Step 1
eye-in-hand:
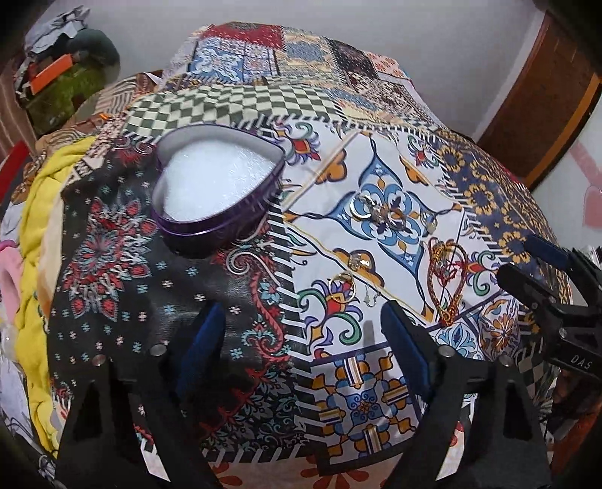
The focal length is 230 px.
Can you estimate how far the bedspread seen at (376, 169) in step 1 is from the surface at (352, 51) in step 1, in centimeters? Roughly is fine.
65 centimeters

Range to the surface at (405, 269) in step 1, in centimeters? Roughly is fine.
16 centimeters

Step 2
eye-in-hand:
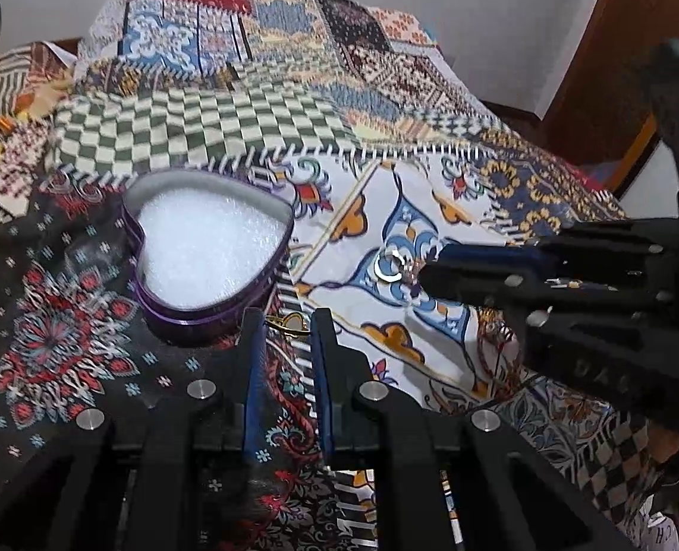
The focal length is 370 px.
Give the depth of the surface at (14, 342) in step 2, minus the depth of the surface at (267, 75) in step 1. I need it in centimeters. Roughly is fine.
-29 centimeters

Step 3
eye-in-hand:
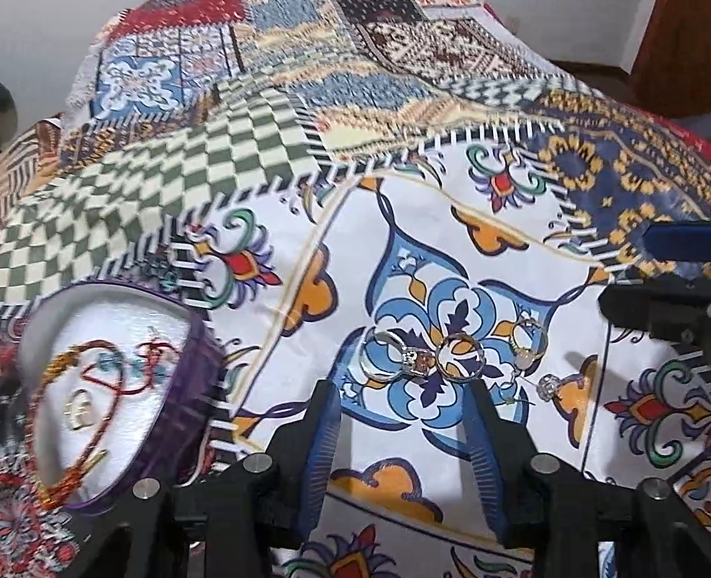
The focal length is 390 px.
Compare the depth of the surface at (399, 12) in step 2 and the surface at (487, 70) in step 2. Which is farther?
The surface at (487, 70) in step 2

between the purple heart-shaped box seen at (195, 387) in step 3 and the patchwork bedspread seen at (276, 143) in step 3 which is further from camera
The patchwork bedspread

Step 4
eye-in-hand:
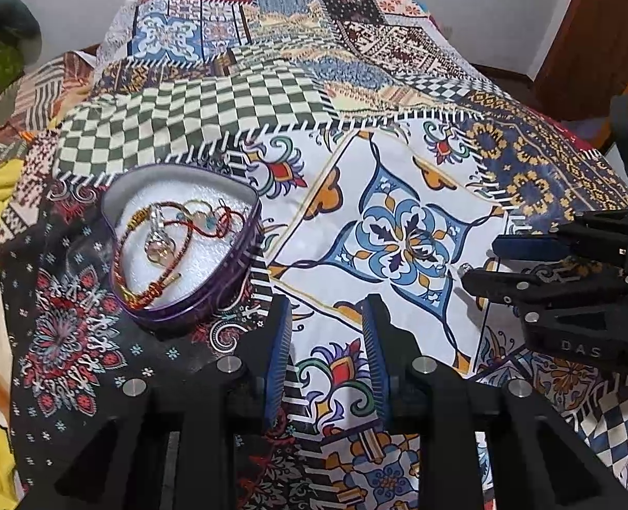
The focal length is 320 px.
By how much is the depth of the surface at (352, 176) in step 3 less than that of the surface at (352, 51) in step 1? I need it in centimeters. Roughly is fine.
36 centimeters

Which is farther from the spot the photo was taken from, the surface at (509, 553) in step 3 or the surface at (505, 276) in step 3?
The surface at (505, 276) in step 3

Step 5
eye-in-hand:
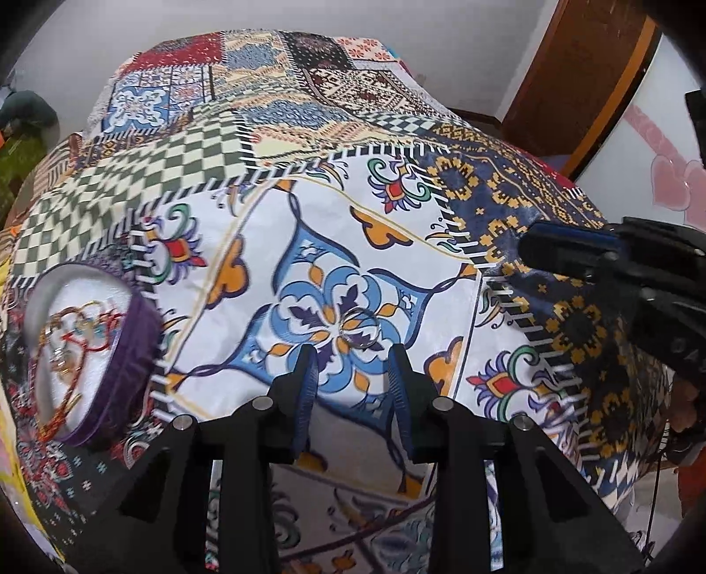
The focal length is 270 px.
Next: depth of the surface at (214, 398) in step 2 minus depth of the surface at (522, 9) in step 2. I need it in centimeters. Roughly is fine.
-131 centimeters

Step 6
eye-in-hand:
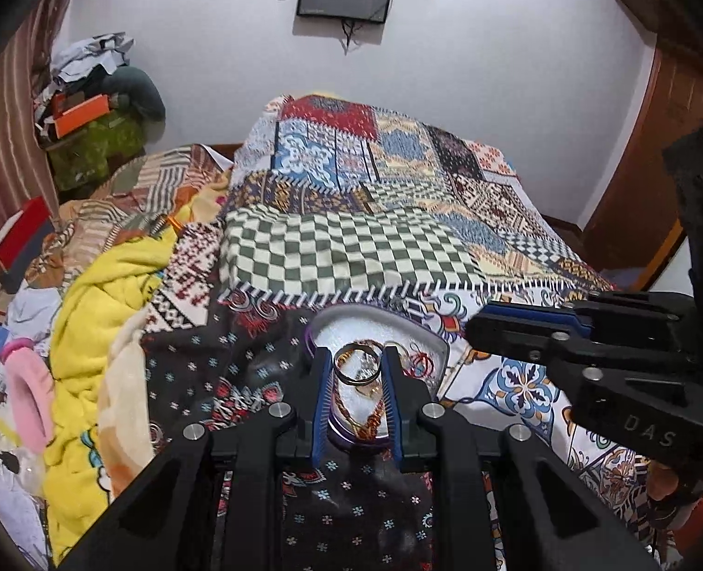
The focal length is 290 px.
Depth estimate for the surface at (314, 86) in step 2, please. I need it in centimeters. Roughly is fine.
38 centimeters

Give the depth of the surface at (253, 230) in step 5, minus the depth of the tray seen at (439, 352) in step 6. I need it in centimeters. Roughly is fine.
-6 centimeters

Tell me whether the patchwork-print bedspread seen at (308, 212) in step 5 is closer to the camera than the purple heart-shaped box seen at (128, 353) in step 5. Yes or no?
No

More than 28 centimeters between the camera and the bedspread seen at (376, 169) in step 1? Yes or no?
No

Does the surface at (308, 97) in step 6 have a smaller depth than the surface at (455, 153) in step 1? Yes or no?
No

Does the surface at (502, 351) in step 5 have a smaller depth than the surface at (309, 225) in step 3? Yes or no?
Yes

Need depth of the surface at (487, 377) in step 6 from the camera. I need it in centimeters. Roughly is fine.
22 centimeters

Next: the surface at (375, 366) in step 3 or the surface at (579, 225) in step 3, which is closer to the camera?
The surface at (375, 366) in step 3

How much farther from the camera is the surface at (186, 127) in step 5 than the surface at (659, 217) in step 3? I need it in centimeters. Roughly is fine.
11 centimeters

